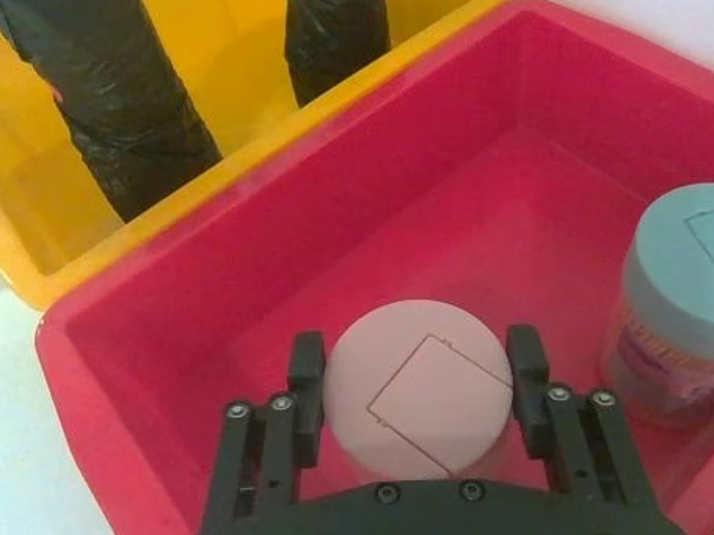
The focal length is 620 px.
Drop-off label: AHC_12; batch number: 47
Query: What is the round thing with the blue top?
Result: A lidded jar
Query: I need the actual distance from the pink-lidded round jar at (413, 410) to the red plastic bin at (609, 55), not the on-screen one.
Result: 16.8 centimeters.
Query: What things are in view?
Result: Two bins, two lidded jars, black-wrapped objects, a gripper
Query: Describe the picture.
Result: A black gripper is around a pink-lidded jar over a red bin that also holds a blue-lidded jar, with a yellow bin holding black-wrapped objects beside it.
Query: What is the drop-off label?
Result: The drop-off label is AHC_12.
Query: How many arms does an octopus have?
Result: An octopus has eight arms.
